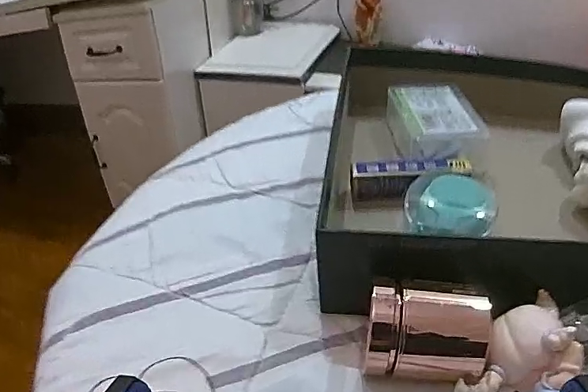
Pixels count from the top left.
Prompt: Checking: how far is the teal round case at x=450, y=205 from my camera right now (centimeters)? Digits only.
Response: 26.5

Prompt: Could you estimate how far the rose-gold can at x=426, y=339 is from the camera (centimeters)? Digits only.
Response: 19.5

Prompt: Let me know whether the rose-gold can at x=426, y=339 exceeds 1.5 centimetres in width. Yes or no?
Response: yes

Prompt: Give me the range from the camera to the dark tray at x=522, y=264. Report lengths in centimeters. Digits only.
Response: 21.7

